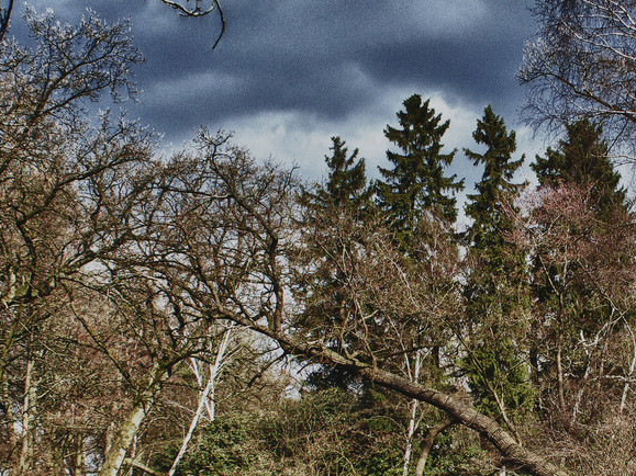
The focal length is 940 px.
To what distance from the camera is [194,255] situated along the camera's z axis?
50.6 ft

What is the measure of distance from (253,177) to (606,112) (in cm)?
842

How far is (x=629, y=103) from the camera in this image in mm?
12344

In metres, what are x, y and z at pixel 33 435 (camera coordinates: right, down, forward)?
(-5.82, 4.24, 20.95)

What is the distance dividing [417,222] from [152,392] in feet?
45.7

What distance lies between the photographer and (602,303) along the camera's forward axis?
84.0 feet

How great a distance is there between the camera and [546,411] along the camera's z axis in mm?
24992

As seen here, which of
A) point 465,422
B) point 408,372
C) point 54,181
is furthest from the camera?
point 408,372

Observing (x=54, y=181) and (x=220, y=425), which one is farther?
(x=220, y=425)

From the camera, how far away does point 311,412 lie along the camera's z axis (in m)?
24.5

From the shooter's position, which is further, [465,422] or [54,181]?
[54,181]

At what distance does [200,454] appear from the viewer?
22877 millimetres

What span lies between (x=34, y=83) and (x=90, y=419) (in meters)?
9.21

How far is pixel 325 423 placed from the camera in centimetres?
2408

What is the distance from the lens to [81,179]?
18.7 metres

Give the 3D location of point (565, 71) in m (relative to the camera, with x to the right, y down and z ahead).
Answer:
(3.54, -2.38, 13.21)

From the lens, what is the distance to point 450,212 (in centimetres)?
3481

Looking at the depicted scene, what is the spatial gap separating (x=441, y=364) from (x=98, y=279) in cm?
1065

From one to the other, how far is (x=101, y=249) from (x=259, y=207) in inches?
120

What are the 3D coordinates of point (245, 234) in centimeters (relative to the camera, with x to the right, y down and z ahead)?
(-115, -3, 1670)

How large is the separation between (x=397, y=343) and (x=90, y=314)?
8.91 m

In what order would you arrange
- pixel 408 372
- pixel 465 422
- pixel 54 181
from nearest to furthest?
pixel 465 422 → pixel 54 181 → pixel 408 372
